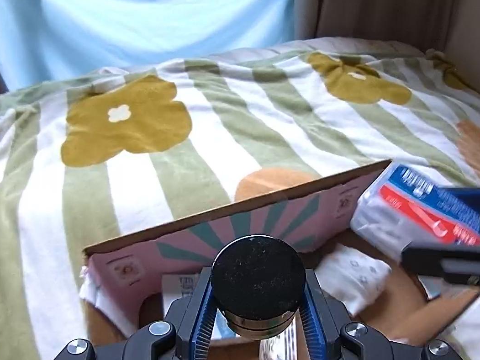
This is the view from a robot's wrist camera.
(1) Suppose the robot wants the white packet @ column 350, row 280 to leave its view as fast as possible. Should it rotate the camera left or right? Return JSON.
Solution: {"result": "left"}
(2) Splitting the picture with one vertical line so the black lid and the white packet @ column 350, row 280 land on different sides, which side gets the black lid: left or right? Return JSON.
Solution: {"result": "left"}
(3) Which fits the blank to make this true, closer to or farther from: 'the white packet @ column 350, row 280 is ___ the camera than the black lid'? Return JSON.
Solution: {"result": "farther from"}
